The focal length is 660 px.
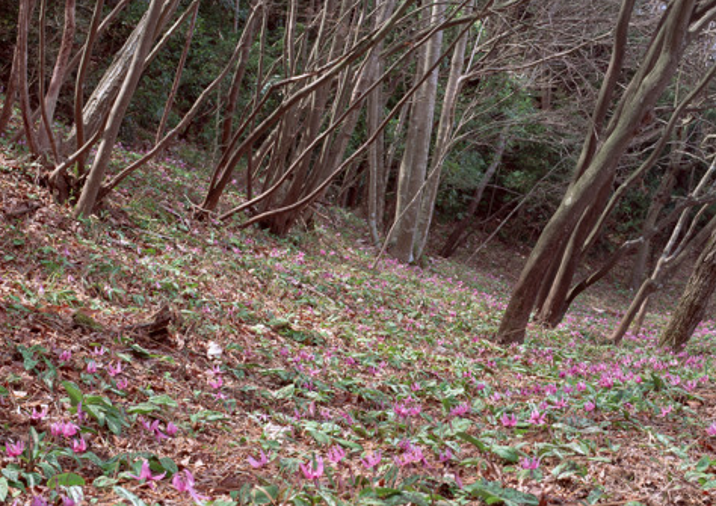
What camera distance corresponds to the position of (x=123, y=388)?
3099mm

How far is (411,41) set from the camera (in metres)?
5.88

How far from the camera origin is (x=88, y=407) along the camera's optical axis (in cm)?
262

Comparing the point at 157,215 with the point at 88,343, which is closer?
the point at 88,343

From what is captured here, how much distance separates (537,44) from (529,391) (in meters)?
7.89

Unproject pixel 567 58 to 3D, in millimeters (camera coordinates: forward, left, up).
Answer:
(12918, -4064, 3786)

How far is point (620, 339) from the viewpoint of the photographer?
897 centimetres

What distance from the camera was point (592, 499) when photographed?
2.42m

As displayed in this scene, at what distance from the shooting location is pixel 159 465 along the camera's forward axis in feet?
7.64

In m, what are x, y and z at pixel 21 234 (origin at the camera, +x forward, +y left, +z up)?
(4.85, 2.48, 0.13)

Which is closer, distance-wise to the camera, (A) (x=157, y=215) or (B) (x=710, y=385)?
(B) (x=710, y=385)

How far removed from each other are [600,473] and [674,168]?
780 inches

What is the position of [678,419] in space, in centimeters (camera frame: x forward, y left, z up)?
(376, -181, -94)

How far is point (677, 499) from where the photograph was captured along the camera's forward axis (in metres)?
2.60

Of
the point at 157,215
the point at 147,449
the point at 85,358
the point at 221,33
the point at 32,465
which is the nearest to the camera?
the point at 32,465

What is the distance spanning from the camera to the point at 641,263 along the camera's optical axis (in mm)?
21817

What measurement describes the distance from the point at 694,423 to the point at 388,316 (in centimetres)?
360

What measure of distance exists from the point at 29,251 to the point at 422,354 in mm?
3055

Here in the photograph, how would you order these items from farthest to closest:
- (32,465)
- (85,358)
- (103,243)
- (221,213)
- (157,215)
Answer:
1. (221,213)
2. (157,215)
3. (103,243)
4. (85,358)
5. (32,465)

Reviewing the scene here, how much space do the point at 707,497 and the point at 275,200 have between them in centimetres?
780

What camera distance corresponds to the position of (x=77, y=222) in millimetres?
5613

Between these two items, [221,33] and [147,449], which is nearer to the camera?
[147,449]

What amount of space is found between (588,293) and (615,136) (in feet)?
49.8
